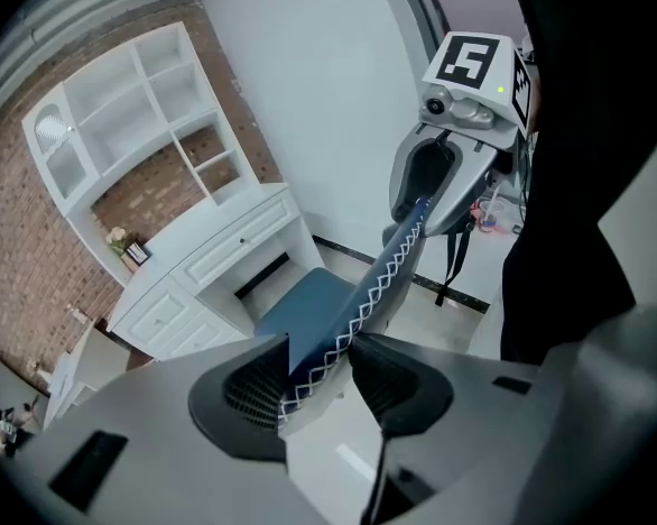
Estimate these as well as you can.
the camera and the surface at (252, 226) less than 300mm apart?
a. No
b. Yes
a
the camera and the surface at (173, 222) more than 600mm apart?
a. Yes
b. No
a
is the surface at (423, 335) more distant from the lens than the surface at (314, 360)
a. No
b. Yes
b
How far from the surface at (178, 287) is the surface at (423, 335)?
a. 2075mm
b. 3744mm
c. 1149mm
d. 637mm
c
